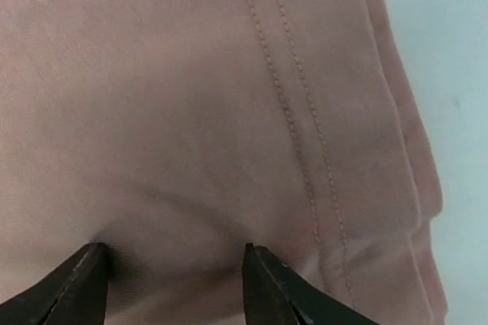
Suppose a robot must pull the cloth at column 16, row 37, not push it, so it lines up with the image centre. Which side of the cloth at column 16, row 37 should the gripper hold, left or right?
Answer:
right
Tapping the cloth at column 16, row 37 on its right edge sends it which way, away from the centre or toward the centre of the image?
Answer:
away from the centre
